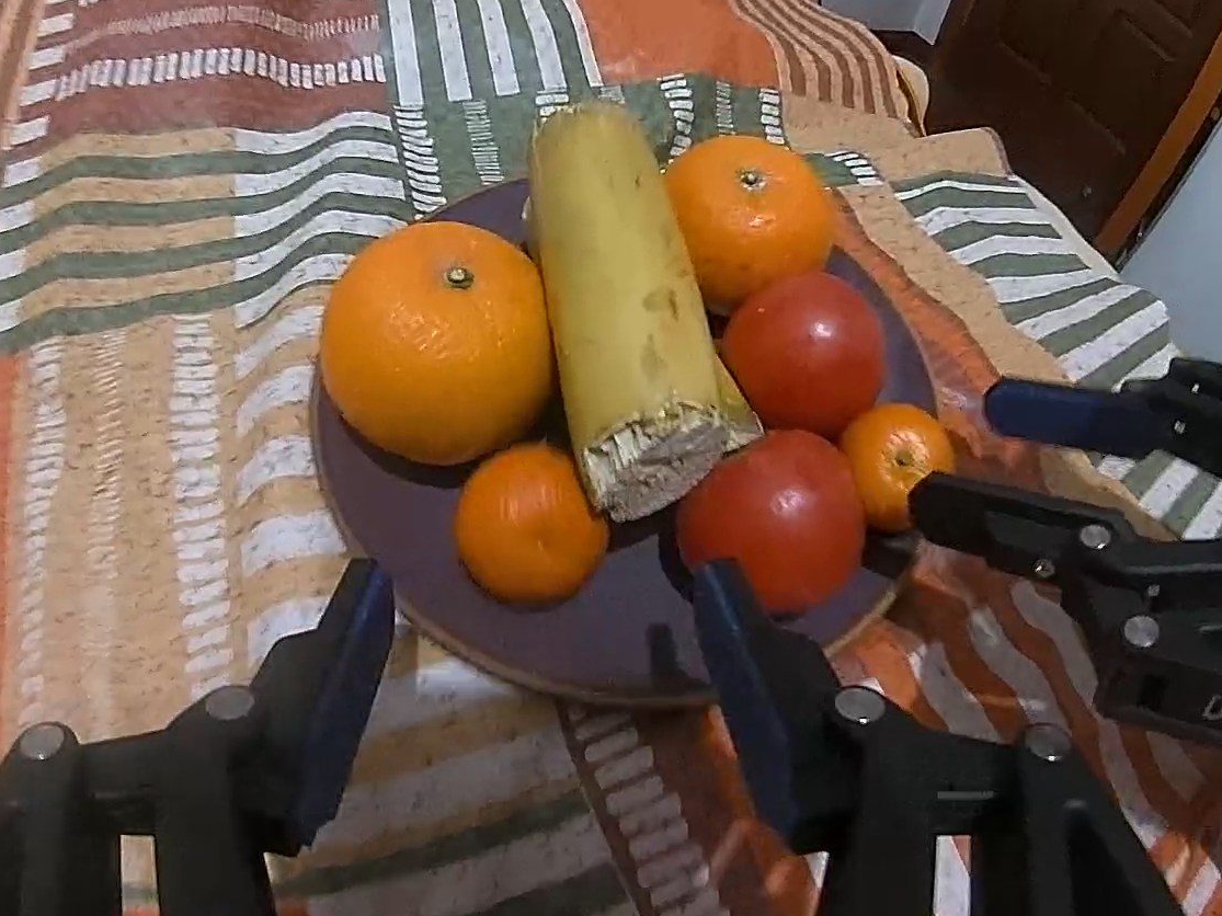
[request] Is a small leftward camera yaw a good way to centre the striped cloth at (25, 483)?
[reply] Yes
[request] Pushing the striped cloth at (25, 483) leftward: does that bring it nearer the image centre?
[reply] No
